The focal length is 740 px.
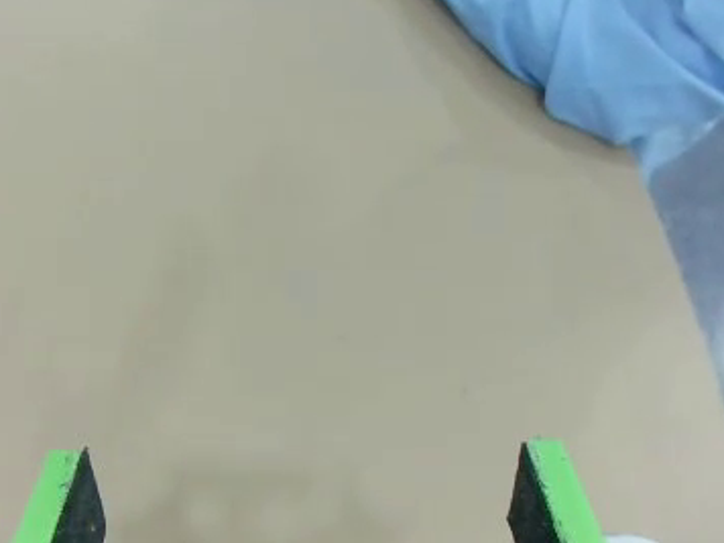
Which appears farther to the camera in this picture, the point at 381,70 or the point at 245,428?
the point at 381,70

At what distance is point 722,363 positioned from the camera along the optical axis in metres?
1.564

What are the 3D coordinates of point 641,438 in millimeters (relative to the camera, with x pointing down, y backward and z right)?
(121, -503, 204)

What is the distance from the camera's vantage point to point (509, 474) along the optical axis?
0.476 m

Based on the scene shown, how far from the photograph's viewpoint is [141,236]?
0.475m

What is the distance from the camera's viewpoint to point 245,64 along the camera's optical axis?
1.738ft

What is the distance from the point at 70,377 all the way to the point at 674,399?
427 mm

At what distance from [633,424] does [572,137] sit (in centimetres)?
22.8

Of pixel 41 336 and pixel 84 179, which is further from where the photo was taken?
pixel 84 179

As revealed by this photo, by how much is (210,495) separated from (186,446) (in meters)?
0.034

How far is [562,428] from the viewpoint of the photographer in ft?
1.620

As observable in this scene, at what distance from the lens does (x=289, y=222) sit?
1.636 feet

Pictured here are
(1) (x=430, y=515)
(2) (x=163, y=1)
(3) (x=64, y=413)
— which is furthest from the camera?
(2) (x=163, y=1)

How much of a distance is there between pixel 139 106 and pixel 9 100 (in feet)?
0.324

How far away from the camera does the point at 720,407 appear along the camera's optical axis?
52.5 centimetres

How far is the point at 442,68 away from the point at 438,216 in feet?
0.418

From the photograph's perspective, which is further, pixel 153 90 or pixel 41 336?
pixel 153 90

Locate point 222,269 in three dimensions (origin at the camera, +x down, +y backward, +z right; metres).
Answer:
(-0.001, -0.479, -0.091)

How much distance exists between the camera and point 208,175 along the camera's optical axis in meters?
0.497

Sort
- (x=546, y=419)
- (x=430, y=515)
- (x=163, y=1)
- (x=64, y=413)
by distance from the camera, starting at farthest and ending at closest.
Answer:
(x=163, y=1) > (x=546, y=419) > (x=430, y=515) > (x=64, y=413)

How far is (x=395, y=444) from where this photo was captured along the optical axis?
467 mm

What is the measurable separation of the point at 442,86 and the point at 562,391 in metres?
0.246

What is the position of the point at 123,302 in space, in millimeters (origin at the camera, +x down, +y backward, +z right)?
(20, -459, -153)
